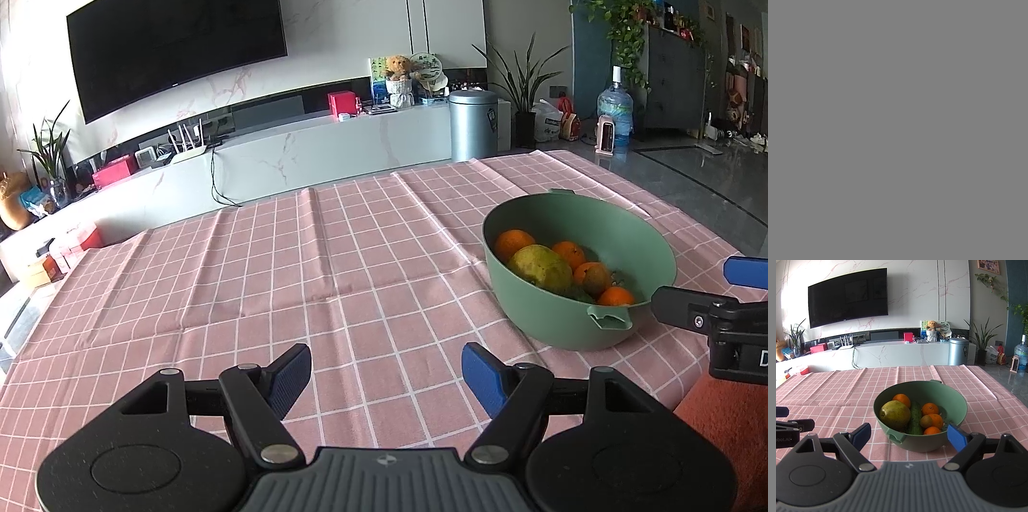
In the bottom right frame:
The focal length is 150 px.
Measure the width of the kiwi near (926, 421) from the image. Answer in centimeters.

2.6 centimeters

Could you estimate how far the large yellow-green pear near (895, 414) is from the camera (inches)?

10.6 inches

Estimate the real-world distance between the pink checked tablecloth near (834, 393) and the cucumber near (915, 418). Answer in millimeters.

346 millimeters

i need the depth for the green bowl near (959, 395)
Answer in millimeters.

314 millimeters

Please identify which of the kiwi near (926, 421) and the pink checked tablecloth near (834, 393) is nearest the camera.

the kiwi

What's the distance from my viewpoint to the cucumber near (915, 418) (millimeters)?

312 millimeters

